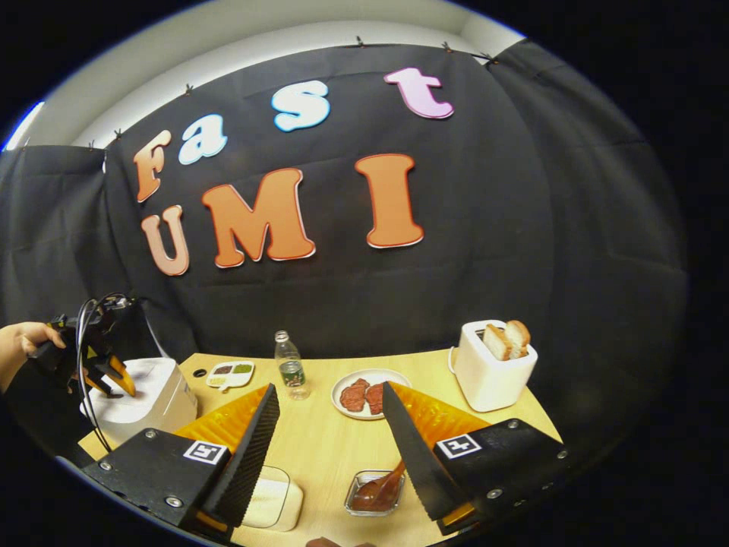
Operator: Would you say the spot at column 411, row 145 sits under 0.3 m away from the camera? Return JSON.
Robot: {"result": false}
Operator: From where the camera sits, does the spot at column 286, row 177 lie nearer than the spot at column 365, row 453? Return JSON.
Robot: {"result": false}
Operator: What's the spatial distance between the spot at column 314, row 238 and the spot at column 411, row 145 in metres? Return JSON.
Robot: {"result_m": 0.440}
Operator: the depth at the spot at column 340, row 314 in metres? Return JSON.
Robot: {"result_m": 0.750}
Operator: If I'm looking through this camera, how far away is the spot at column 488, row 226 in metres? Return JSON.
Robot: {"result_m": 0.673}
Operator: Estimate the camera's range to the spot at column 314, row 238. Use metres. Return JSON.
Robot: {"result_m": 0.690}
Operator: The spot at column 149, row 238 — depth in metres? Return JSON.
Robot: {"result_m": 0.683}
